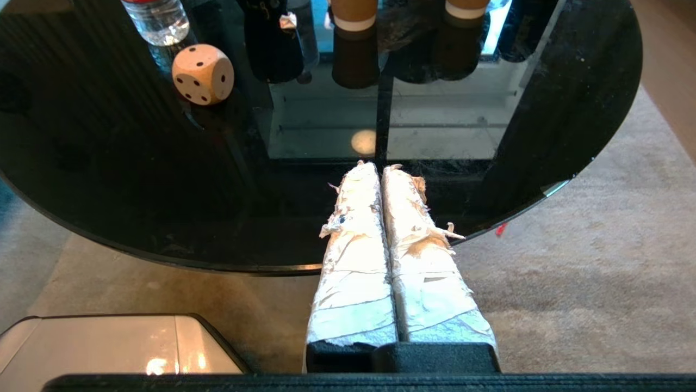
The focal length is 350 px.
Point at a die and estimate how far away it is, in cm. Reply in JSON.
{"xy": [202, 67], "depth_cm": 36.7}
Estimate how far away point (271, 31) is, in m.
0.485
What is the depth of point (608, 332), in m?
0.658
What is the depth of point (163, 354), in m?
0.441
